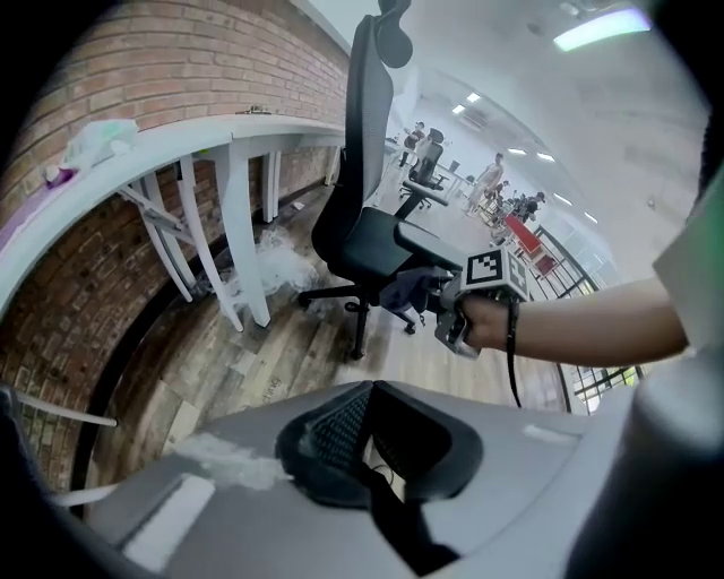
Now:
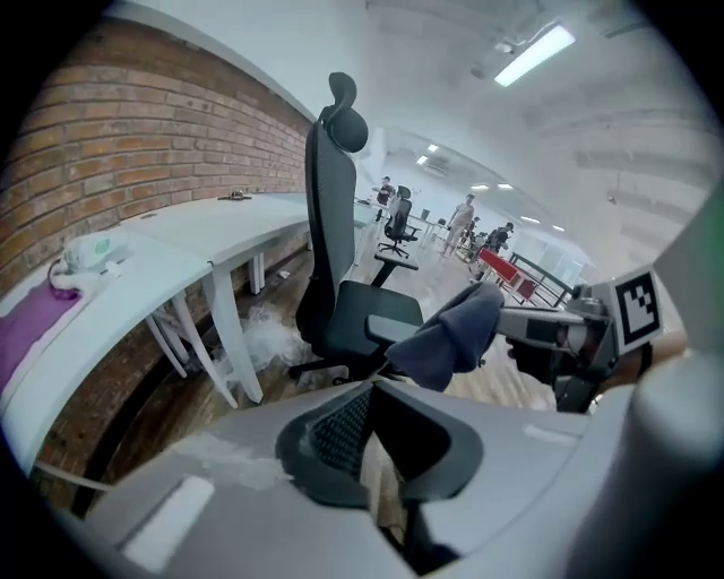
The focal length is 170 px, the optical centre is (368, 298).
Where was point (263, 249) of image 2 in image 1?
[284, 149]
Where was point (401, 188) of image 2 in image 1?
[433, 131]
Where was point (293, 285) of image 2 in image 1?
[307, 218]
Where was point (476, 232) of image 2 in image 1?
[504, 197]
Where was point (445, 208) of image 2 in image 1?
[475, 165]
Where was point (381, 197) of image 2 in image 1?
[410, 141]
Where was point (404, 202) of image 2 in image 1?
[434, 147]
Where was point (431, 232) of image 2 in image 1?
[457, 187]
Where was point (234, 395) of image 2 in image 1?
[241, 318]
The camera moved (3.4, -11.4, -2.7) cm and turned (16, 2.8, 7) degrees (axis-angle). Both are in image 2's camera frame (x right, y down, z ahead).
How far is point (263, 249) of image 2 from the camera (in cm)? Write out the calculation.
Same point in image 1: (284, 149)
Lens distortion: too large to triangulate
Estimated depth ~ 41.9 cm
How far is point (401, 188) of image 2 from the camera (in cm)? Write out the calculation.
Same point in image 1: (433, 131)
Lens distortion: too large to triangulate
Estimated depth ~ 236.6 cm
